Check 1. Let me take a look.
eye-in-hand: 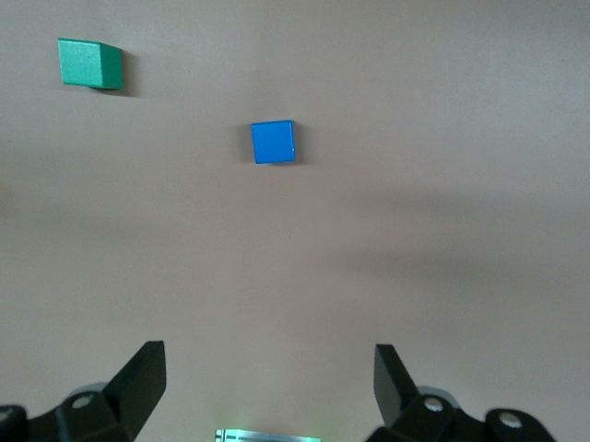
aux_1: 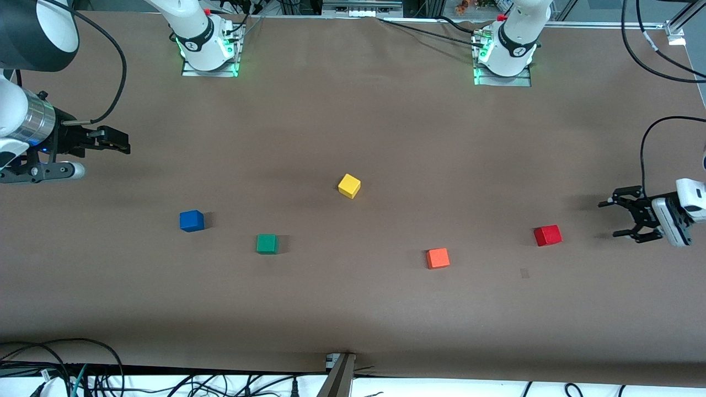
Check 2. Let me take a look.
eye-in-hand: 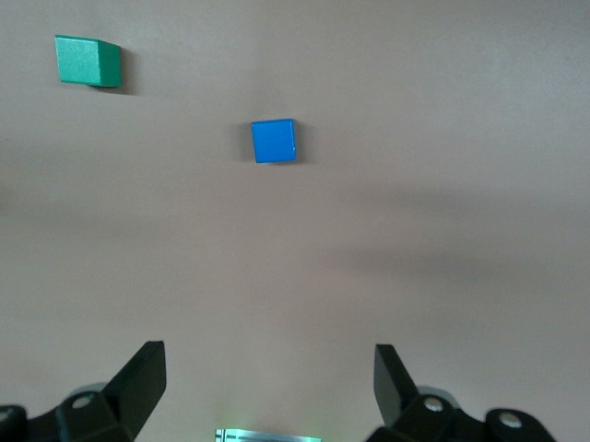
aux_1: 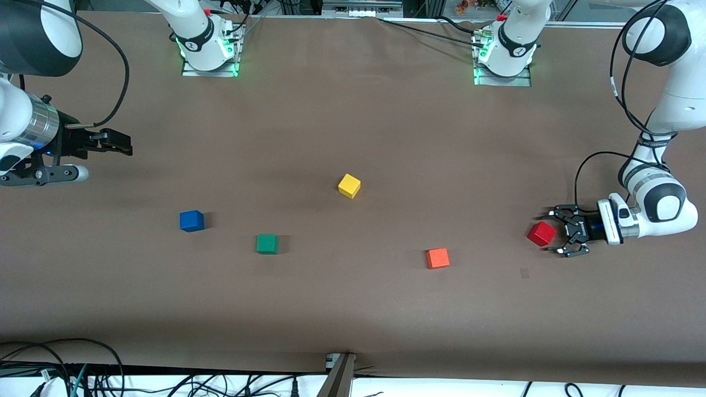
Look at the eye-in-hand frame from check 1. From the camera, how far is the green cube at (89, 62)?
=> 41 centimetres
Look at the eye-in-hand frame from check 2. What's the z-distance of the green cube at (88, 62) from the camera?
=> 40 centimetres
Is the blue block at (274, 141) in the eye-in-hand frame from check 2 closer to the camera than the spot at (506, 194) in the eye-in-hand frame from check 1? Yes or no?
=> Yes
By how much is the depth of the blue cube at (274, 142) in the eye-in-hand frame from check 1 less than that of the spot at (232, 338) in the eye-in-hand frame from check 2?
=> 14 centimetres
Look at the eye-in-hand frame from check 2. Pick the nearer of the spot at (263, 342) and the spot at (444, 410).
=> The spot at (444, 410)
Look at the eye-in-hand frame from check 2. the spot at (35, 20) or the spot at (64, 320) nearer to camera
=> The spot at (35, 20)
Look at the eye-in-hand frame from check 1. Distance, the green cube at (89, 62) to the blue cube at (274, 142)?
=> 23 centimetres
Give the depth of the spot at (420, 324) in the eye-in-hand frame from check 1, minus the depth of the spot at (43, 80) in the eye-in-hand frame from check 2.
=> 11 centimetres
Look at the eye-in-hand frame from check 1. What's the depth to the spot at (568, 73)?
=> 45 centimetres
